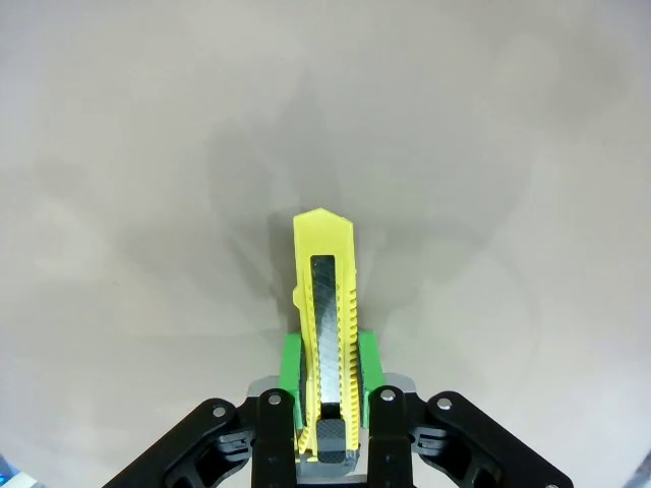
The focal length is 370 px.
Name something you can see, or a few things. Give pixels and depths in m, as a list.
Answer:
- utility knife (327,290): 0.143 m

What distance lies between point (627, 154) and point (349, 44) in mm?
153

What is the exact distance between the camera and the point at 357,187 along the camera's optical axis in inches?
5.72

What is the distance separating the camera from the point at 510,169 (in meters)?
0.145

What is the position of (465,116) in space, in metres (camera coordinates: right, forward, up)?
(0.058, 0.139, 0.056)

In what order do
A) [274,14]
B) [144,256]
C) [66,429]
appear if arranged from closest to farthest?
[274,14] → [144,256] → [66,429]

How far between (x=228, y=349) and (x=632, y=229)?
0.730 ft

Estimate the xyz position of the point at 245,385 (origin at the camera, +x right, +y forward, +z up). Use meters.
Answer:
(-0.039, 0.168, -0.065)

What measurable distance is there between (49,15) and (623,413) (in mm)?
436

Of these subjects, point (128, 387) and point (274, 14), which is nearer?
point (274, 14)

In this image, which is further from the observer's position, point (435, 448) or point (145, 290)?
point (145, 290)

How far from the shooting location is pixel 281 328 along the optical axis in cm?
16.0

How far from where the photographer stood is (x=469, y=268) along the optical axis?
15.6cm

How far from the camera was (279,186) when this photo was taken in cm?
14.4

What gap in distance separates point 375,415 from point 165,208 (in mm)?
114

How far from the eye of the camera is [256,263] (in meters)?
0.152

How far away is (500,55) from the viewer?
132mm

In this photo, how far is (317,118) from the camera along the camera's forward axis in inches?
5.42
